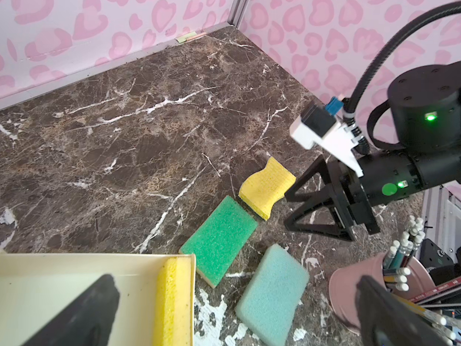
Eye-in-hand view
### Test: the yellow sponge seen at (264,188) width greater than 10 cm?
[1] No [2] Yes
[1] No

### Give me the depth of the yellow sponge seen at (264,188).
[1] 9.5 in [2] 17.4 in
[2] 17.4 in

